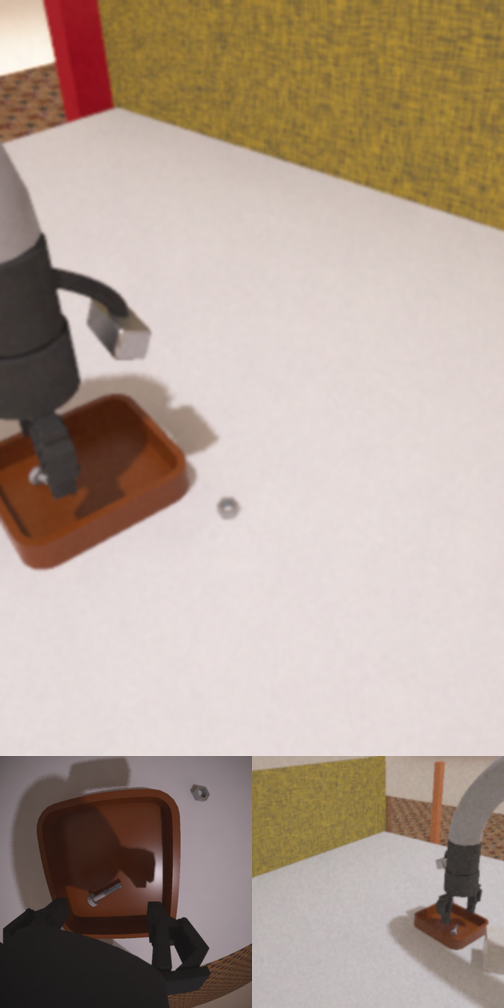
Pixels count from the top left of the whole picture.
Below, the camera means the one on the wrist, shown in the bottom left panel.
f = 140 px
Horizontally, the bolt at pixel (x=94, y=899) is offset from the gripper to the left.
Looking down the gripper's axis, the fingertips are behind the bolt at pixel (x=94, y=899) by 0.03 meters.
